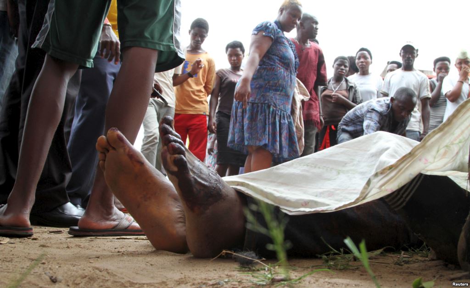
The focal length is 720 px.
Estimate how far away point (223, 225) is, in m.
2.480
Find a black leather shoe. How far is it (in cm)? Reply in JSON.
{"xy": [58, 216], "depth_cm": 334.6}
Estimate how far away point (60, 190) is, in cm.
339.2
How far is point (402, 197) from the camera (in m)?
2.411
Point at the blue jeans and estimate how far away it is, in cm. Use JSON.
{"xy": [89, 126], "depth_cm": 375.8}
